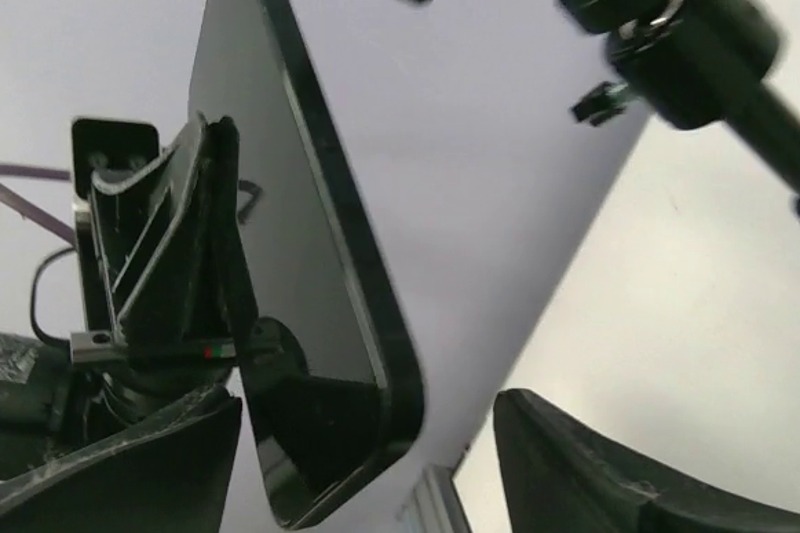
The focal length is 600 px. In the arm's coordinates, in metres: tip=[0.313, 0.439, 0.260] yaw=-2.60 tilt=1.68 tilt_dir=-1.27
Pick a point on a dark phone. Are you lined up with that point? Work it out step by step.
Dark phone: pixel (333, 384)
Spot straight below the gripper: (365, 396)
Offset right in the image ~ 0.023 m, after correcting for the viewing angle (in raw pixels, the point is left of the landing spot)
Offset up in the image ~ -0.028 m, after correcting for the viewing angle (in raw pixels, the point is above the landing spot)
Image right, in the arm's axes = (cos(yaw), sin(yaw)) = (cos(-2.60), sin(-2.60)) = (-0.857, -0.516)
Image up, in the arm's axes = (-sin(yaw), cos(yaw)) = (0.516, -0.857)
Move = offset right * image right + offset up * image up = 0.023 * (-0.857, -0.516) + (-0.028) * (0.516, -0.857) = (-0.034, 0.012) m
New position = tip + move = (0.313, 0.439) + (-0.034, 0.012) = (0.279, 0.451) m
Distance to move = sqrt((-0.034)**2 + 0.012**2) = 0.036 m
Lined up (within 0.02 m)? 0.036 >= 0.02, so no
